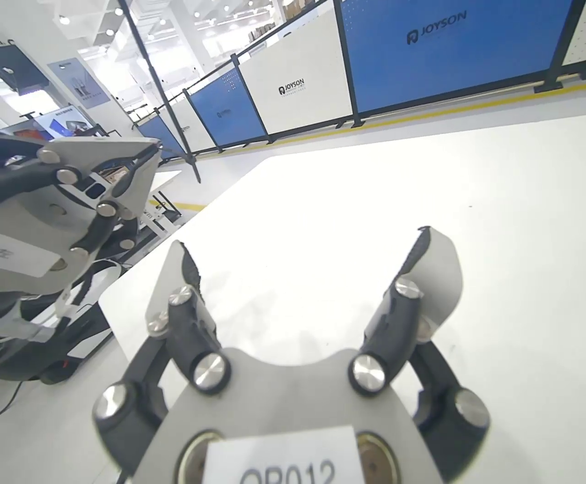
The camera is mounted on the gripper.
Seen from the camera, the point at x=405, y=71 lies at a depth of 160 cm.
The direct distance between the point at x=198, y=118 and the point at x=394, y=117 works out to 282 cm.
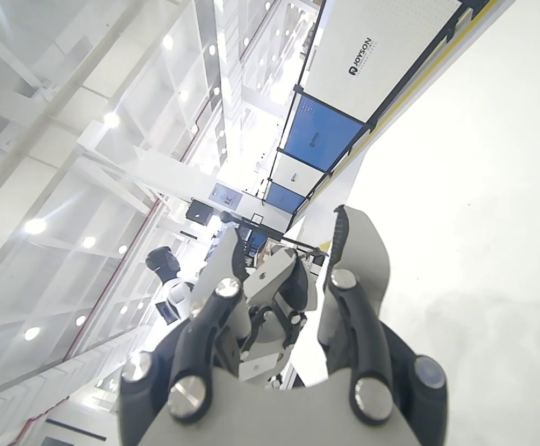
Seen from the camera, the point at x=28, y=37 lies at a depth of 294 cm.
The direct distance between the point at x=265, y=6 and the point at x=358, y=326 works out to 717 cm.
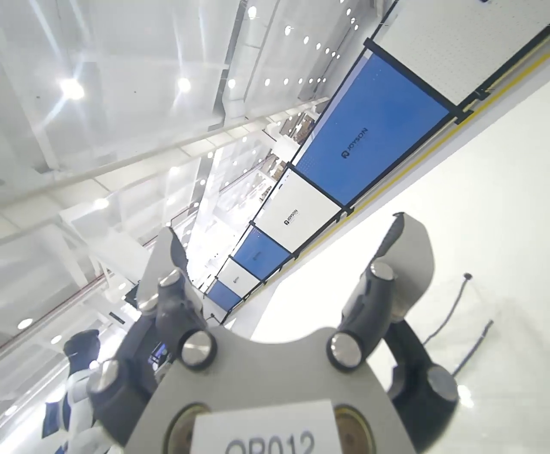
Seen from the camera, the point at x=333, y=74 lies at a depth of 588 cm.
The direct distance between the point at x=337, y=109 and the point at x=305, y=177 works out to 75 cm.
